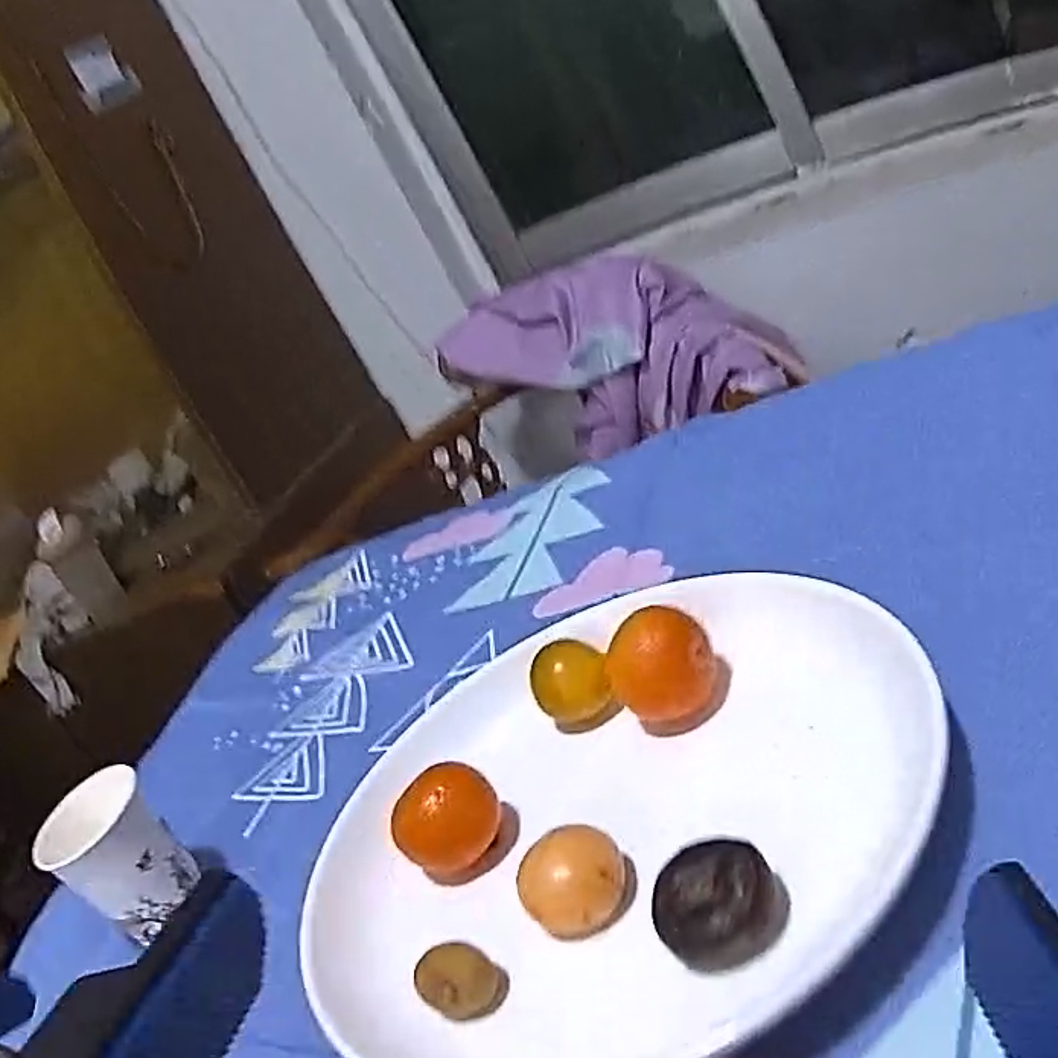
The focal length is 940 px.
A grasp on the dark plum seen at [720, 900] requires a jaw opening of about 41 millimetres.
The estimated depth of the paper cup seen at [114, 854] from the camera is 400 millimetres.
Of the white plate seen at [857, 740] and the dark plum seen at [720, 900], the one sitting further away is the white plate.
